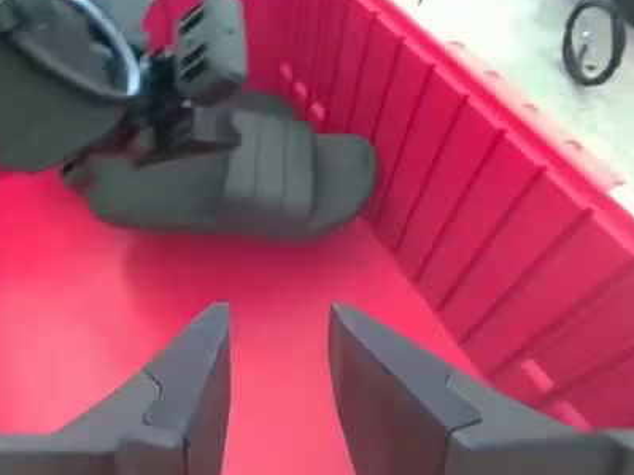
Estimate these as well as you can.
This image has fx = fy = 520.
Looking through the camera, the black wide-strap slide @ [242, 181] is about 15 inches away.
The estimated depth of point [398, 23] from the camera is 14 inches.
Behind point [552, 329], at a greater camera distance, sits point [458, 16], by 66 inches.
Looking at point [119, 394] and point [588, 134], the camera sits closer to point [119, 394].
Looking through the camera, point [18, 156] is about 8 inches away.
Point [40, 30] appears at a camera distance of 7 inches.
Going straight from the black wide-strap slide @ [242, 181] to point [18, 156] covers 8 inches.
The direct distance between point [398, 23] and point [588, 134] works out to 62 inches.
